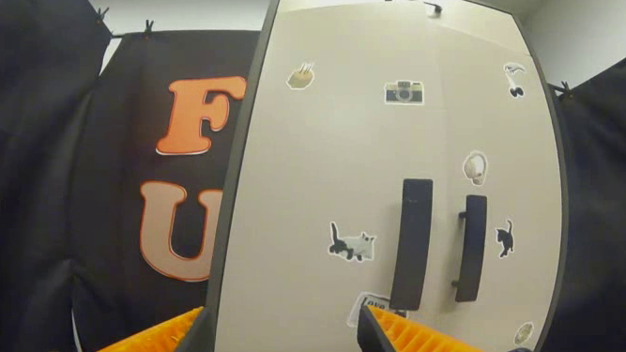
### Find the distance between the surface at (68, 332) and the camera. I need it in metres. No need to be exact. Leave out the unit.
0.59

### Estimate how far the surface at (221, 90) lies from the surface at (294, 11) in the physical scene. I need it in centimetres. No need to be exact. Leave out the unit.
55

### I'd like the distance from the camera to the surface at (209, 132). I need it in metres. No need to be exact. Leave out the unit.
0.88

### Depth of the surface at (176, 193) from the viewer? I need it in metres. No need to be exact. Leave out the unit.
0.83

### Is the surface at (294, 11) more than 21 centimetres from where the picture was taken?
yes

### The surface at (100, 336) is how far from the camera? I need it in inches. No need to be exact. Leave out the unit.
26

